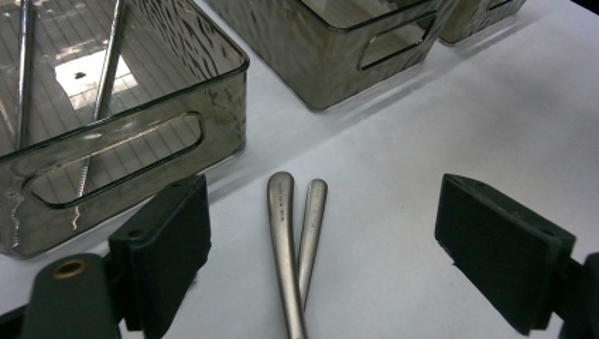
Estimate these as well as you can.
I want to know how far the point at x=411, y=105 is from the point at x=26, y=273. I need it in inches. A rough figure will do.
Straight line: 12 in.
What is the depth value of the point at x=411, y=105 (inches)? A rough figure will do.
Close to 11 in.
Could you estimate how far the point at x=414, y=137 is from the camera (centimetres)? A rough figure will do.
It's about 25 cm away.
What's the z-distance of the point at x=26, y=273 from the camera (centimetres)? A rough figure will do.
Roughly 16 cm from the viewpoint.
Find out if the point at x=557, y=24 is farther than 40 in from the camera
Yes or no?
No.
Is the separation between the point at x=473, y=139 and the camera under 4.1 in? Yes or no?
No.
